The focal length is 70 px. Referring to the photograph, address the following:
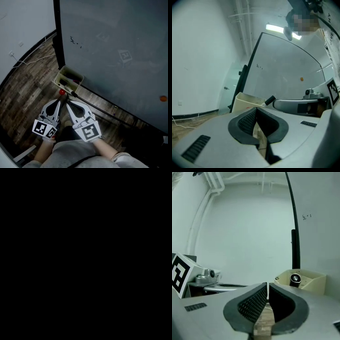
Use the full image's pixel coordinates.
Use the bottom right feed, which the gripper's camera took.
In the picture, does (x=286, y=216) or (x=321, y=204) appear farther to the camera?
(x=286, y=216)

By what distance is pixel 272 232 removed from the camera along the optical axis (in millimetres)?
1383

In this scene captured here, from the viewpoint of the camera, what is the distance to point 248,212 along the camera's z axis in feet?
4.599

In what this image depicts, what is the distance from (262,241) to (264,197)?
1.157m

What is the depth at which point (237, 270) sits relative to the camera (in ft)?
4.682

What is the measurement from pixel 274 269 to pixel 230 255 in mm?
939

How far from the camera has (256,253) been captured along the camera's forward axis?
140.2 cm

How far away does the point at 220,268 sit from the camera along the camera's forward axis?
56.85 inches

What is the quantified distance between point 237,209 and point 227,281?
1617mm

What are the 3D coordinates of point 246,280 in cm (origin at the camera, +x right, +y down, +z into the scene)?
(-20.8, 51.3, 142.4)

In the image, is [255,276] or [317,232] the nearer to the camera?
[317,232]

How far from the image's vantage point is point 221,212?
4.688ft

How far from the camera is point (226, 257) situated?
56.38 inches

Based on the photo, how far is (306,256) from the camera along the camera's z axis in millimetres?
194

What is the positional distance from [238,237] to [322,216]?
4.705ft

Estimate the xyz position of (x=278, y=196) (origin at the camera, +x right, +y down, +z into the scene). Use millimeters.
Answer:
(534, -1566, 1365)

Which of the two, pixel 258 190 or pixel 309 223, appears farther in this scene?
pixel 258 190
